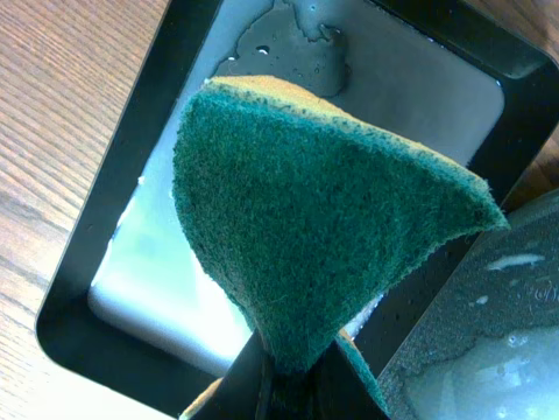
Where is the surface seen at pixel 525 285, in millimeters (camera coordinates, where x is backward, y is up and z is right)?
(-236, -48, 158)

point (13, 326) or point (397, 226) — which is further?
point (13, 326)

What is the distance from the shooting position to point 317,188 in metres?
0.067

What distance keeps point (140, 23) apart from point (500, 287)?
0.269m

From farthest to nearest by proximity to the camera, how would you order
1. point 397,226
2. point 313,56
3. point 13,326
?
point 13,326
point 313,56
point 397,226

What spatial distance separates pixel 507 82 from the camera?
204mm

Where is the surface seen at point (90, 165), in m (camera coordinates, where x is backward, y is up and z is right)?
(-0.234, 0.028, -0.116)

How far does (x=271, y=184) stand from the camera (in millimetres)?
69

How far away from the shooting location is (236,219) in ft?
0.239

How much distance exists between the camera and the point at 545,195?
21.6cm

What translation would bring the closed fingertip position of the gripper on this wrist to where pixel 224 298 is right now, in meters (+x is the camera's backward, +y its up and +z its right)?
(-0.153, -0.024, -0.038)

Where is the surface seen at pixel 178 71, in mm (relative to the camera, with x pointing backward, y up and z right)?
(-210, 76, -55)

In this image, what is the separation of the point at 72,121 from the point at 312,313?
0.709 feet

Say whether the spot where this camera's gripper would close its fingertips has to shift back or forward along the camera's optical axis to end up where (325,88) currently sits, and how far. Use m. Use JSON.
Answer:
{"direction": "forward", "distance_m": 0.118}

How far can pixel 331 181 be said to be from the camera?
0.219 ft

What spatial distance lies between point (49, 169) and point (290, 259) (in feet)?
0.730

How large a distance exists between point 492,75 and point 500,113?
2.2 centimetres

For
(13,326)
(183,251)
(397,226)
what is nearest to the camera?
(397,226)

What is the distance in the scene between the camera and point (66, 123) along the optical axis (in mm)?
229

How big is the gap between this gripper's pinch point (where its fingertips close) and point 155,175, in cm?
16.4

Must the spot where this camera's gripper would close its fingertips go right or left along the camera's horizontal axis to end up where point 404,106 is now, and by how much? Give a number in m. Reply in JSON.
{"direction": "right", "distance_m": 0.070}

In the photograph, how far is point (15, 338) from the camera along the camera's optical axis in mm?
268

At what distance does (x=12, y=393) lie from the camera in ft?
0.916

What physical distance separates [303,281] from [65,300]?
8.18 inches

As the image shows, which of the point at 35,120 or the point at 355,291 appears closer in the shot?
the point at 355,291

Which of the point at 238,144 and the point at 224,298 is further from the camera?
the point at 224,298

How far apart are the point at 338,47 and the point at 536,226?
0.528 feet
